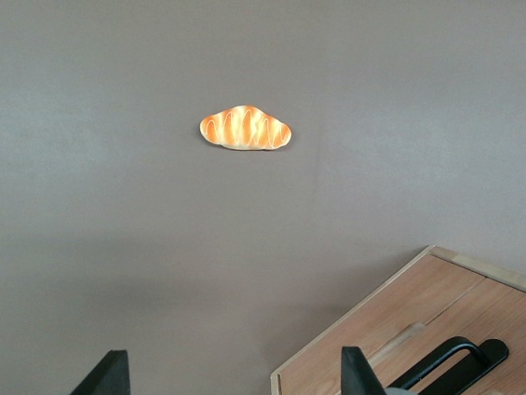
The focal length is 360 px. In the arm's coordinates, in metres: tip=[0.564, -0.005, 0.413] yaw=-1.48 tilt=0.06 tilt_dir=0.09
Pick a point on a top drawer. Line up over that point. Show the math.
Top drawer: pixel (519, 322)
Where the gripper would land: (250, 228)
Gap right in the image ≈ 0.243 m
Gap up in the image ≈ -0.058 m
Image right, in the arm's axes = (cos(yaw), sin(yaw)) = (cos(-1.48), sin(-1.48)) = (0.091, -0.996)
Image up, in the arm's axes = (-sin(yaw), cos(yaw)) = (0.996, 0.091)
Move = gap right × image right + gap up × image up = 0.243 × (0.091, -0.996) + (-0.058) × (0.996, 0.091) = (-0.036, -0.247) m
Goal = tip + move = (0.564, -0.005) + (-0.036, -0.247) = (0.528, -0.252) m
Distance to move = √((-0.036)² + (-0.247)²) = 0.250 m
Lined up to begin with (within 0.02 m)? 0.250 ≥ 0.02, so no
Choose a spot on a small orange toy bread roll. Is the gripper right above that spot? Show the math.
Small orange toy bread roll: pixel (245, 129)
Where the gripper would land: (250, 228)
Gap right in the image ≈ -0.005 m
Gap up in the image ≈ 0.145 m
Image right, in the arm's axes = (cos(yaw), sin(yaw)) = (cos(-1.48), sin(-1.48)) = (0.091, -0.996)
Image up, in the arm's axes = (-sin(yaw), cos(yaw)) = (0.996, 0.091)
Move = gap right × image right + gap up × image up = -0.005 × (0.091, -0.996) + 0.145 × (0.996, 0.091) = (0.144, 0.018) m
Goal = tip + move = (0.564, -0.005) + (0.144, 0.018) = (0.708, 0.013) m
Distance to move = √(0.144² + 0.018²) = 0.145 m
Lined up (within 0.02 m)? 0.145 ≥ 0.02, so no
